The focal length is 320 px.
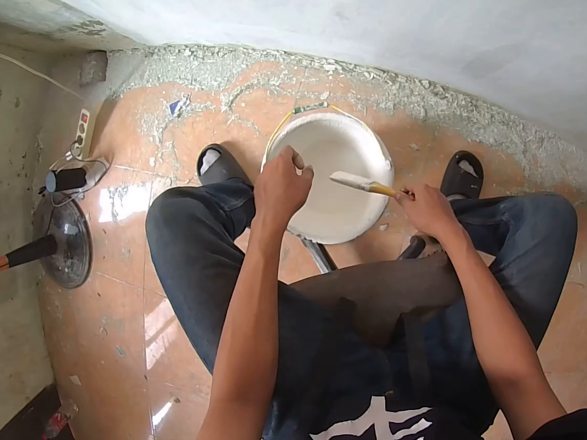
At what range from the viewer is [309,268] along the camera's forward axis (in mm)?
944

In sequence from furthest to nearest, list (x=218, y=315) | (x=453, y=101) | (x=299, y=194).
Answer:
(x=453, y=101) → (x=299, y=194) → (x=218, y=315)

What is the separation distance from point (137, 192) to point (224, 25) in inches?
23.32

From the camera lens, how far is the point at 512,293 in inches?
14.18

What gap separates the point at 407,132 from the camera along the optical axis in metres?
0.843

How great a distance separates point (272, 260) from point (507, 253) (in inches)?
13.41

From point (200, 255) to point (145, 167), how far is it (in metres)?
0.724

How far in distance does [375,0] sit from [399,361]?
589 millimetres

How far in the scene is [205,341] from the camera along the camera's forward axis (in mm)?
388

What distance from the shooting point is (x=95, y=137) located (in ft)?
3.187

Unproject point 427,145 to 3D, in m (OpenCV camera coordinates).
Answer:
(0.378, -0.221, 0.843)

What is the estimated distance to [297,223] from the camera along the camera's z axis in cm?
74.6

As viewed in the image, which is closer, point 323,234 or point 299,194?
point 299,194

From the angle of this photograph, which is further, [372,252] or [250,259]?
[372,252]

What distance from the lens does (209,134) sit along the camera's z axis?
91.8 cm

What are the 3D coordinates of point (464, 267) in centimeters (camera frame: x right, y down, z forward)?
(23.4, 6.3, 39.0)

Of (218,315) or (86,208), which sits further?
(86,208)

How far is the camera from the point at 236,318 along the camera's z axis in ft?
1.169

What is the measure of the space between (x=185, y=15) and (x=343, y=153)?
21.93 inches

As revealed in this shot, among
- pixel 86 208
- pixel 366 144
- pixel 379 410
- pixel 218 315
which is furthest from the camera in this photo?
pixel 86 208

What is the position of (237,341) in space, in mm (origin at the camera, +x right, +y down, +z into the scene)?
(-66, 136, 338)

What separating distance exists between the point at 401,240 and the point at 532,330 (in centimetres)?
56.9

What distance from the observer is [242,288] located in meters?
0.375
